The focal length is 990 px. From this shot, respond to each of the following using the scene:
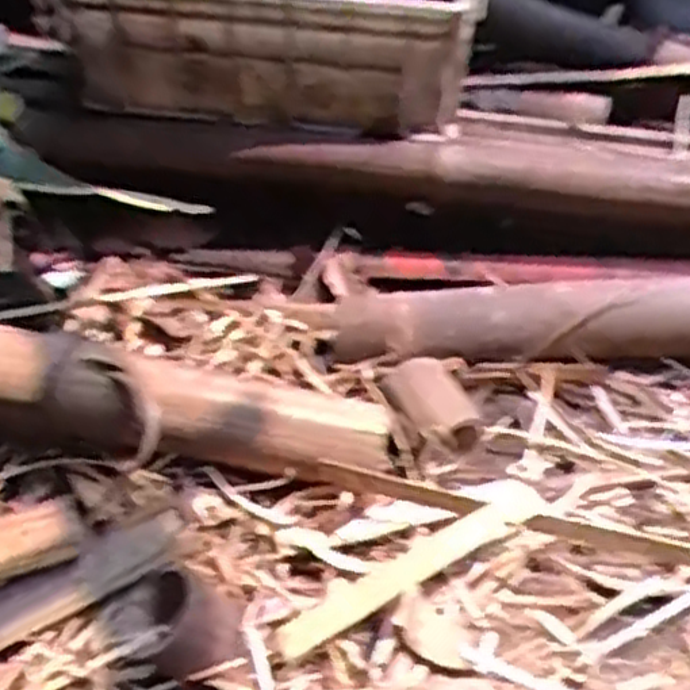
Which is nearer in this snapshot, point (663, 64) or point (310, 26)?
point (310, 26)

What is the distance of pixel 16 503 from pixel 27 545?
80mm

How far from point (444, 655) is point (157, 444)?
0.28 metres

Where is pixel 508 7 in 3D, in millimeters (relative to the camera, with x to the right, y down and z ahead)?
(193, -399, 1167)

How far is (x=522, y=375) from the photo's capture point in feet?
2.94

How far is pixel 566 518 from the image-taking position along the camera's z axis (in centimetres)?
76.4

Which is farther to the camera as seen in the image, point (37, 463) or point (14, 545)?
point (37, 463)

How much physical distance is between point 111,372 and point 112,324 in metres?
0.23

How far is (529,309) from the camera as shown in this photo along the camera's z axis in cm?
93.9

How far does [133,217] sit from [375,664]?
576 millimetres

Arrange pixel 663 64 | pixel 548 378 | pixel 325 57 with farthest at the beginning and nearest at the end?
pixel 663 64 > pixel 325 57 > pixel 548 378

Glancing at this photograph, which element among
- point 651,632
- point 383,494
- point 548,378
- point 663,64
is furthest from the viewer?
point 663,64

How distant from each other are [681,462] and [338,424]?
295mm

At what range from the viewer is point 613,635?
2.339 feet

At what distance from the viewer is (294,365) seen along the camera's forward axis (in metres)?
0.98

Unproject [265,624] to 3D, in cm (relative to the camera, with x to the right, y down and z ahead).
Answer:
(-5.9, 20.7, 74.1)

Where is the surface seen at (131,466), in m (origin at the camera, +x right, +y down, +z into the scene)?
(-0.169, 0.097, 0.801)

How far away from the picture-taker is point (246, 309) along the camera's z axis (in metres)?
1.04

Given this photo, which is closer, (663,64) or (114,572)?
(114,572)

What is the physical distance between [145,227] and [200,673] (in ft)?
1.79

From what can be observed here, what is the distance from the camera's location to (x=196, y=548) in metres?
0.79

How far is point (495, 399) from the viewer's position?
0.91 metres

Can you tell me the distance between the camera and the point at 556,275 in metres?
0.98
